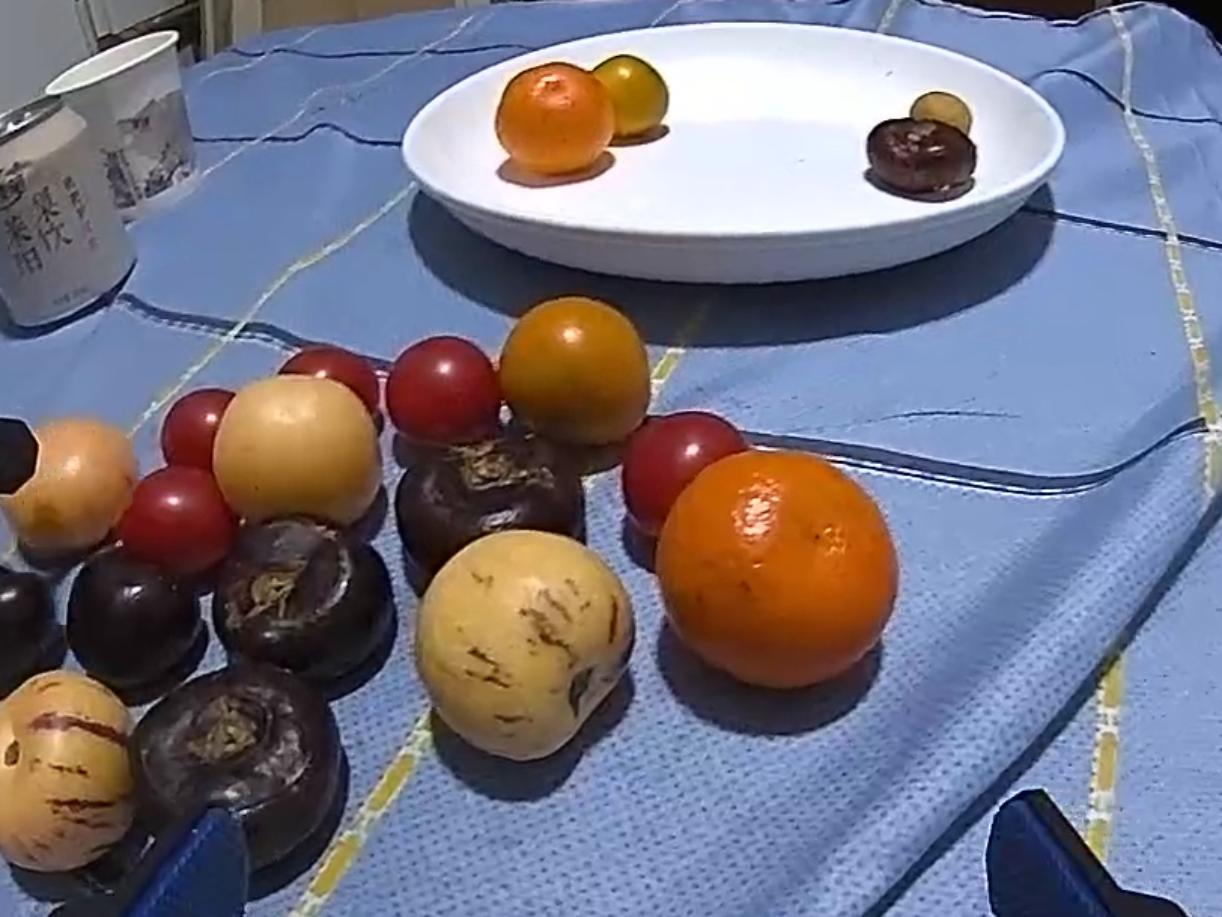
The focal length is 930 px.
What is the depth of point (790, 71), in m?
0.406
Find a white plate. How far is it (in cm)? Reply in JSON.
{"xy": [751, 185], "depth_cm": 33.5}
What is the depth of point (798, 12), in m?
0.544
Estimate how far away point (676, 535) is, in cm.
17.1
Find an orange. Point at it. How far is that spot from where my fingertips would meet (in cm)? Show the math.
Where the fingertips would meet: at (628, 798), depth ~ 12.9 cm
Orange: at (777, 559), depth ~ 16.1 cm
Forward = object depth - fingertip depth = 16.1 - 12.9 = 3.2 cm
Right of the fingertips ~ 2.6 cm
Down from the fingertips ~ -3.4 cm
Total distance = sqrt(forward**2 + right**2 + down**2) = sqrt(3.2**2 + 2.6**2 + (-3.4)**2) = 5.3 cm
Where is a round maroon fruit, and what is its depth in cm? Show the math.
Pixel: (668, 450)
Opposite edges: (624, 503), (715, 416)
Apparent size = sqrt((715 - 624)**2 + (503 - 416)**2) = 126 px
Physical size ~ 2.8 cm
Depth = focal length * physical size / apparent size = 930 * 2.8 / 126 = 20.7 cm
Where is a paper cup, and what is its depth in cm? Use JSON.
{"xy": [133, 104], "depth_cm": 36.7}
